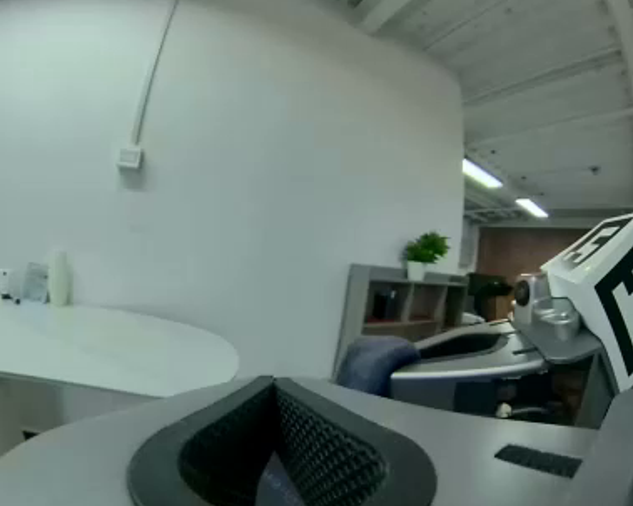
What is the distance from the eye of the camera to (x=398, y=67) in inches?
54.48

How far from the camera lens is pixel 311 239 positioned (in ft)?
3.76

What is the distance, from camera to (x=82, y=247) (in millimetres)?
686

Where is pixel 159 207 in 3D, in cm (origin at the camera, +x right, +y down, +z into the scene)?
(-58.3, -17.4, 82.2)

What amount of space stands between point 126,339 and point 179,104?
0.89m

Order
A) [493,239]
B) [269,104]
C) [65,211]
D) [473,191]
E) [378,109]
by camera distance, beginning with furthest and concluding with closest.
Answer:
[493,239]
[473,191]
[378,109]
[269,104]
[65,211]

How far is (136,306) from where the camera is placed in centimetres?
79.7

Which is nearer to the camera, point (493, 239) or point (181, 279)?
point (181, 279)

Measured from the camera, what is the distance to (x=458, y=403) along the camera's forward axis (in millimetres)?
121

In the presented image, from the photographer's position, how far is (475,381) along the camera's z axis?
0.390 feet

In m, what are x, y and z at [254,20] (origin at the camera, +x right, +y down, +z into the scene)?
(-0.245, -1.124, 0.936)

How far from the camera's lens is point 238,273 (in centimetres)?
99.0

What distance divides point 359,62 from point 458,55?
3.152 feet

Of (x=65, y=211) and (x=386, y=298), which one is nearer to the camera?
(x=65, y=211)

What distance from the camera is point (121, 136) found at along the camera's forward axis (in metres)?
0.72

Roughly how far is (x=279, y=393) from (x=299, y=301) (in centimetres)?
105.7

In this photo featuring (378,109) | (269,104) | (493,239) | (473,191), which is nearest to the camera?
(269,104)

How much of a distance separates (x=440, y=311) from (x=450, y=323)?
226 mm

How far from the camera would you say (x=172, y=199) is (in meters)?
0.84

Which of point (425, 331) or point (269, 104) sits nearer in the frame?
point (269, 104)

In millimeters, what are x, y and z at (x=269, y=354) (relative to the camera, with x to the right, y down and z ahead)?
(-202, 465, 1083)

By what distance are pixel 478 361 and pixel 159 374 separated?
0.59 meters

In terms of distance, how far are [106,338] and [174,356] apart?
0.22 m
